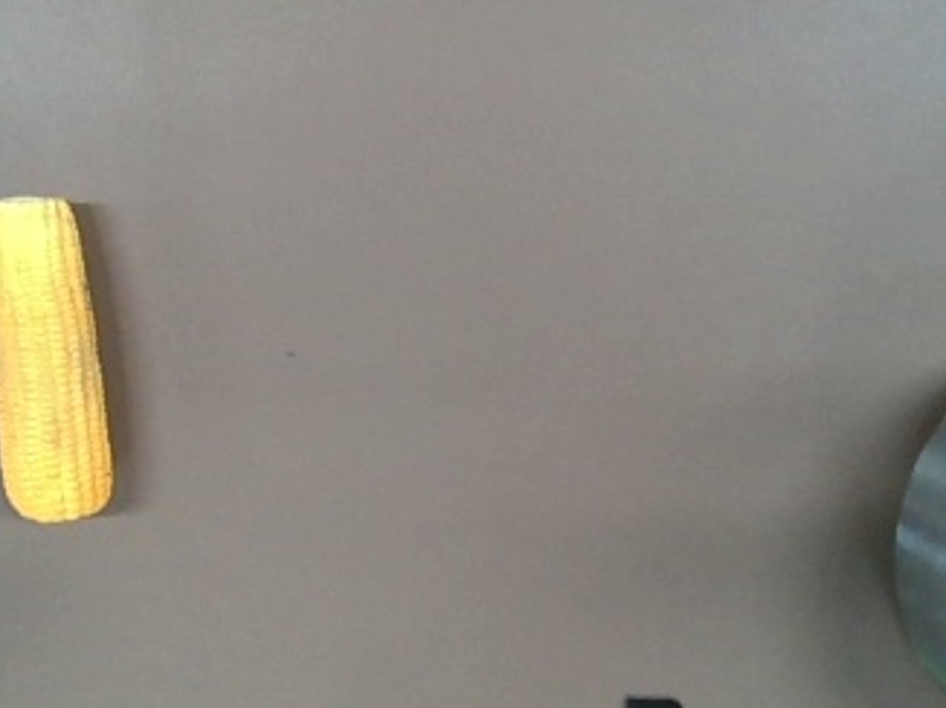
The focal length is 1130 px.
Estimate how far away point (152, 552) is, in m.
0.574
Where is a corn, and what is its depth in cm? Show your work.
Pixel: (47, 358)
Edges: (29, 198), (63, 521)
Span in pixels = √((63 - 29)² + (521 - 198)²) = 325 px
Real span ≈ 15.2 cm
Distance = focal length × real span / span in pixels = 1130 × 15.2 / 325 = 52.8 cm
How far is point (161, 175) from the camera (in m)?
0.546
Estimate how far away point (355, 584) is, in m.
0.575
